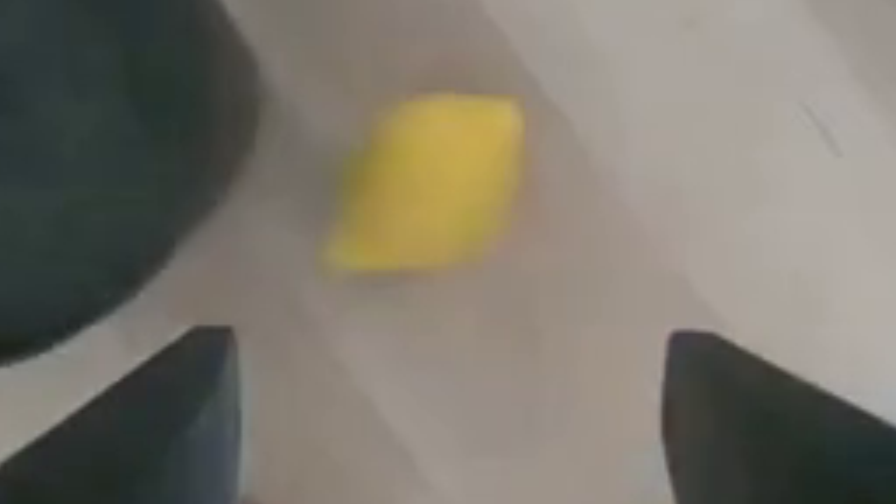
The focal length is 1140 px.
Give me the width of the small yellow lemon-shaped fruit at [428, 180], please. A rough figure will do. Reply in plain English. The physical width of the small yellow lemon-shaped fruit at [428, 180] comes out to 5 centimetres.
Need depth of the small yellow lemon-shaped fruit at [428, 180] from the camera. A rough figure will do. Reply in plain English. The distance between the camera and the small yellow lemon-shaped fruit at [428, 180] comes out to 30 centimetres.
